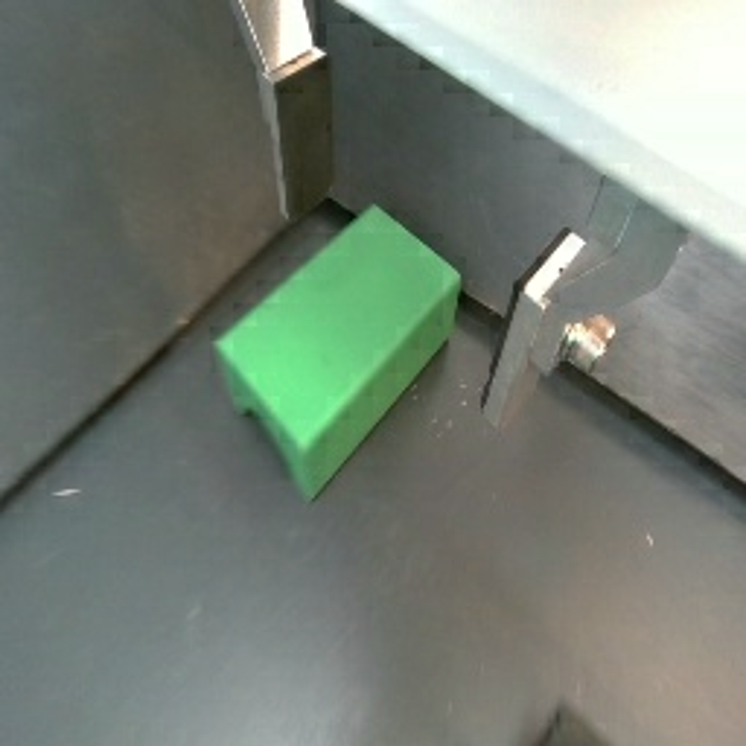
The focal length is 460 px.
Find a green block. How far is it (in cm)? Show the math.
Position in the image: (339, 342)
Edge pixels: (264, 421), (417, 242)
Apparent span = sqrt((417 - 264)^2 + (421 - 242)^2) = 235 px
Physical span ≈ 9.9 cm
Distance from the camera = focal length * physical span / apparent span = 460 * 9.9 / 235 = 19.4 cm
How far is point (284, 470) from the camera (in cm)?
20.7
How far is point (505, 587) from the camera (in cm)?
18.4
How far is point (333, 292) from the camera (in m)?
0.210
